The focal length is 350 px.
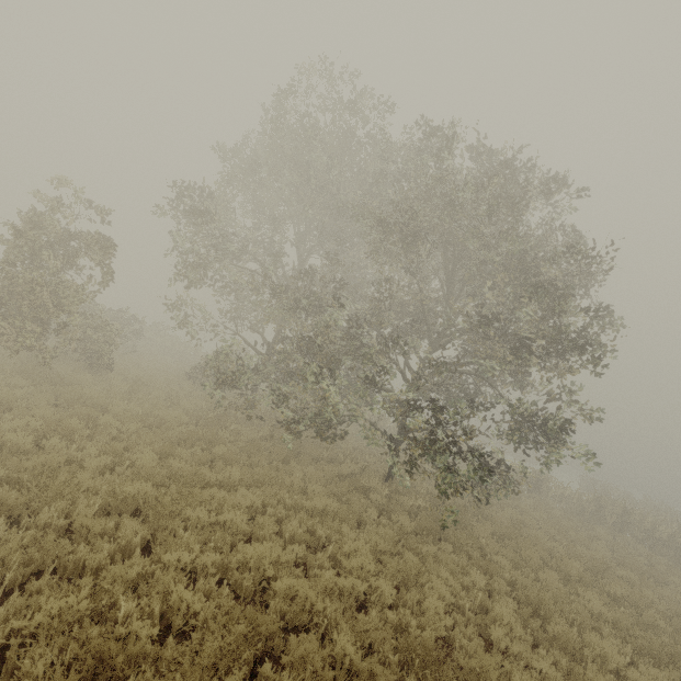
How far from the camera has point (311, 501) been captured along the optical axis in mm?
8784

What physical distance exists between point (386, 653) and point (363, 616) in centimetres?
51

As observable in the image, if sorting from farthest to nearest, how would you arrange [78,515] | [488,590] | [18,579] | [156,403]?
[156,403] > [488,590] > [78,515] > [18,579]

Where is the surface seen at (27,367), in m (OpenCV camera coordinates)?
(-9.97, 0.87, 11.20)

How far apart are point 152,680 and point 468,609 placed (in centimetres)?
638

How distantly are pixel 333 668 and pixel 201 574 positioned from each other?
2.38 metres

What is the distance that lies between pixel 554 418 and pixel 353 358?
21.0 ft

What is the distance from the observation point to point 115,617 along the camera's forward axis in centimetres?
430

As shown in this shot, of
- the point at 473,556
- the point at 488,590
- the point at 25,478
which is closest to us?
the point at 25,478

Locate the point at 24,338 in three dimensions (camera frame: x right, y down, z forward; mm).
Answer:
(-9649, -76, 10716)

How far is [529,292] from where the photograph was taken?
8.96m

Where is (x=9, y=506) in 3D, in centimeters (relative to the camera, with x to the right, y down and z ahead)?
(-514, 257, 547)

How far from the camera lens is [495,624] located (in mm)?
6671

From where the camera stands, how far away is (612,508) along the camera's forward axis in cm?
2013

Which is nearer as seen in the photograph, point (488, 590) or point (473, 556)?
point (488, 590)

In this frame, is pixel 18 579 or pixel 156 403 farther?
pixel 156 403

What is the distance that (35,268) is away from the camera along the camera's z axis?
11.1 meters

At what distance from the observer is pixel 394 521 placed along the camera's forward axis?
31.3 feet

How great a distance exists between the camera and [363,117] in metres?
13.7

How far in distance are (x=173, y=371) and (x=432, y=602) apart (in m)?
18.1

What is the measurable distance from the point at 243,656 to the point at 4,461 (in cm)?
554

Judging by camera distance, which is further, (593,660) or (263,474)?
(263,474)
